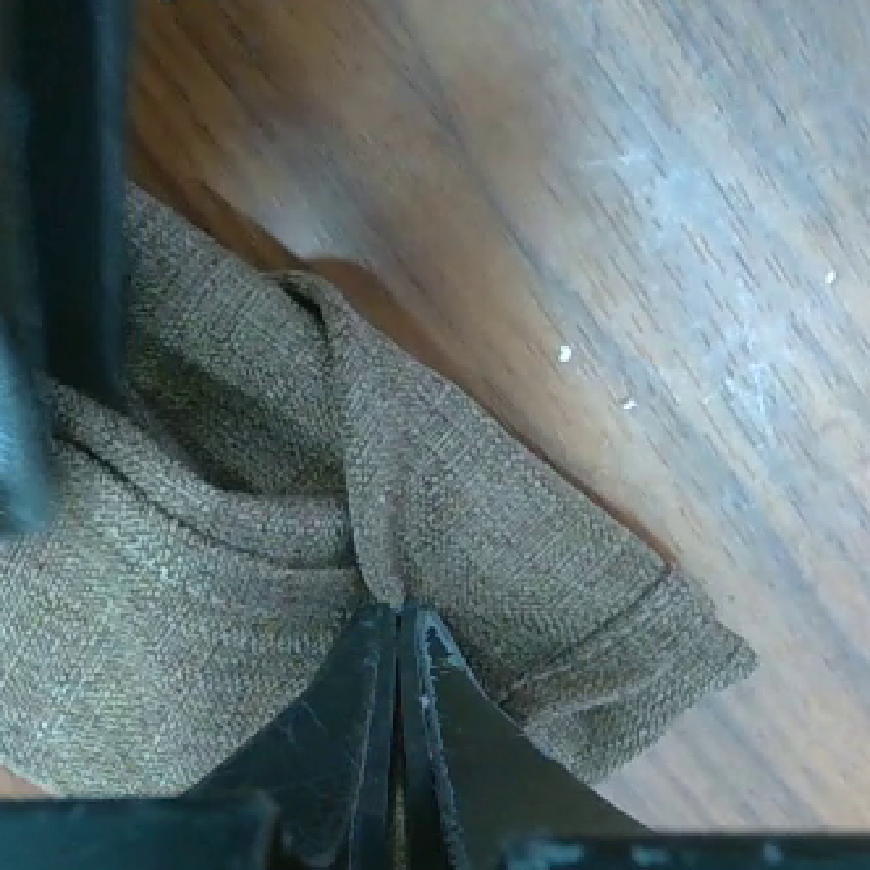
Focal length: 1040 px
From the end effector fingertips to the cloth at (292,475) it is 3 cm.
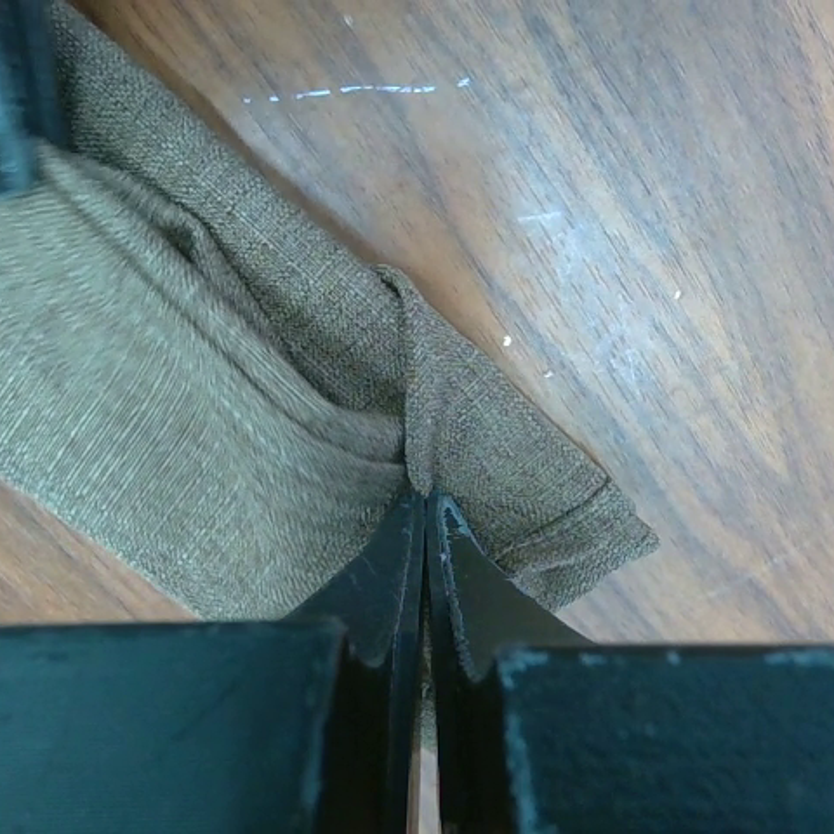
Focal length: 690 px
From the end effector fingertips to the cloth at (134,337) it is 7 cm.
